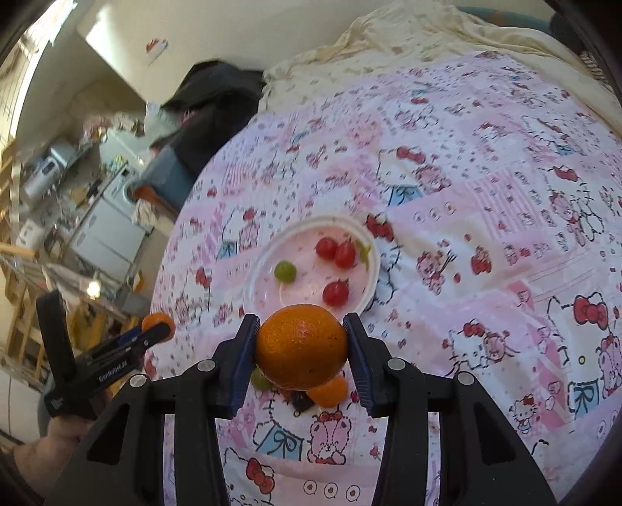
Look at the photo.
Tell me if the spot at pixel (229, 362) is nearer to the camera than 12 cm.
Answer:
Yep.
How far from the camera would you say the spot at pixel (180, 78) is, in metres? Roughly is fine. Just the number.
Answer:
1.11
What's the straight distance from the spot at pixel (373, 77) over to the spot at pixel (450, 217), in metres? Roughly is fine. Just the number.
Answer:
0.69
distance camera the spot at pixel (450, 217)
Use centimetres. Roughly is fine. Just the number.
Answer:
25
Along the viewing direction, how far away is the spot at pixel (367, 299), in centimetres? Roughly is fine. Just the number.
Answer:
25
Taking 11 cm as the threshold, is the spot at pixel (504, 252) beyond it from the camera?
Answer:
Yep.
